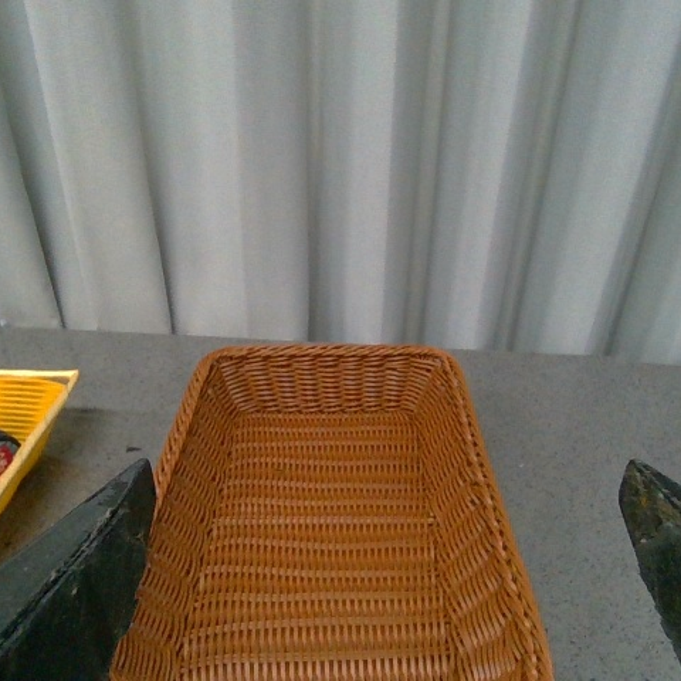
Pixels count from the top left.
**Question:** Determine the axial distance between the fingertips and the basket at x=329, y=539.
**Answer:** 21.4 cm

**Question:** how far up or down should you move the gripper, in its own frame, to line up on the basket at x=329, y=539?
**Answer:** 26.3 cm down

